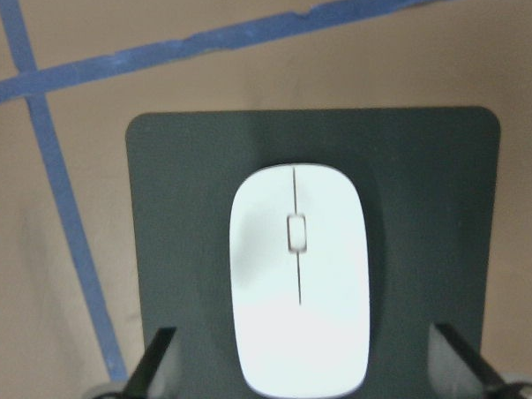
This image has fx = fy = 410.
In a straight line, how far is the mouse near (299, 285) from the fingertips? 2.2 centimeters
